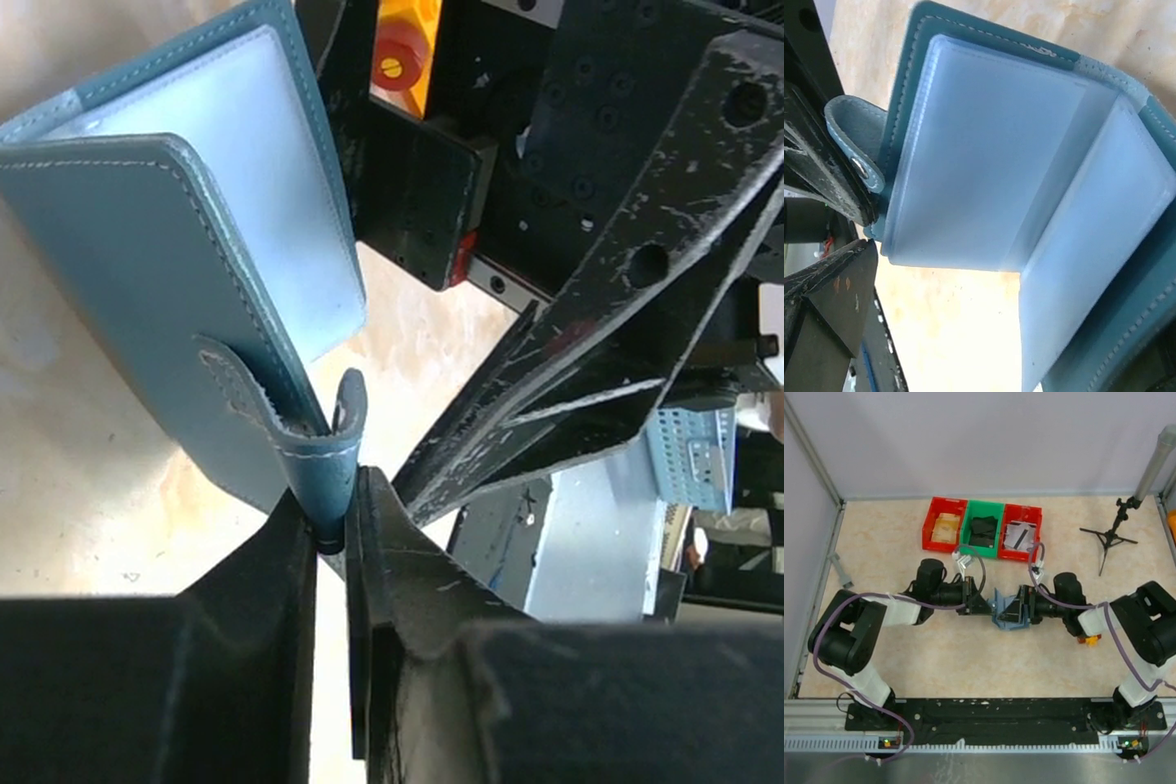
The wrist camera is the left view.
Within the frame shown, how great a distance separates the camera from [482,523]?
0.426 meters

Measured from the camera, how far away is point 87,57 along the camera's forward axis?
0.602 feet

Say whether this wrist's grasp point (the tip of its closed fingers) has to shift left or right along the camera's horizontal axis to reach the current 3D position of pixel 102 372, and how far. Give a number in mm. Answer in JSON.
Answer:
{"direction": "left", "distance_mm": 68}

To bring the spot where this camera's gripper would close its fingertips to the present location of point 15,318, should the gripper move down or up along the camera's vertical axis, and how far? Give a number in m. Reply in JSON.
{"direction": "up", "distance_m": 0.037}

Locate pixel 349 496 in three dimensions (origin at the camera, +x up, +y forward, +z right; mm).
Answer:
(-18, 122, -8)

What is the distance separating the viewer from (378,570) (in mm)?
91

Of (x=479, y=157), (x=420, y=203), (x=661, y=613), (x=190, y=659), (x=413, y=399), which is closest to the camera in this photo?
(x=190, y=659)

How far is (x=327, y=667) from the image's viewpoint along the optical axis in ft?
0.929

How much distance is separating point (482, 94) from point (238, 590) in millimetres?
167

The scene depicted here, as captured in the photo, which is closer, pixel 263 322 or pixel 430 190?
pixel 263 322

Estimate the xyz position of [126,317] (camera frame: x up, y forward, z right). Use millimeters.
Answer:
(17, 155, -60)

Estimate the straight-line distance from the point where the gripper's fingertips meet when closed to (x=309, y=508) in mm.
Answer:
31

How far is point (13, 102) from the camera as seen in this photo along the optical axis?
0.164 metres

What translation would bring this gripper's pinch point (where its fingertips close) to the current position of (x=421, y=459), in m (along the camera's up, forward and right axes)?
(0.004, 0.008, 0.017)

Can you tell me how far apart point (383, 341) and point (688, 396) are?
23.7cm

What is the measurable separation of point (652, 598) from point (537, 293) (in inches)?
33.08

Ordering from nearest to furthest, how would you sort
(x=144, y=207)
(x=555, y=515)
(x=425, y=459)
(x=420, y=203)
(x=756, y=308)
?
(x=144, y=207), (x=425, y=459), (x=420, y=203), (x=756, y=308), (x=555, y=515)

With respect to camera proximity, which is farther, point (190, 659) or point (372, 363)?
point (372, 363)

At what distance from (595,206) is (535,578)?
14.69 inches

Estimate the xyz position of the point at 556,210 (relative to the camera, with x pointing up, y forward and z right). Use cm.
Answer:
(5.1, 20.0, 4.5)

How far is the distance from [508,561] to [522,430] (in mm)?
299

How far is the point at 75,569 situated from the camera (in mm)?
178

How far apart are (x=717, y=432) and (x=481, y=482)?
0.742 meters

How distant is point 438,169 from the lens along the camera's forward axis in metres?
0.207

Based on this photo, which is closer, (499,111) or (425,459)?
(425,459)

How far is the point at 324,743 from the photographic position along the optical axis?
0.920 feet

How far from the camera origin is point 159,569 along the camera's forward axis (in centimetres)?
20.5
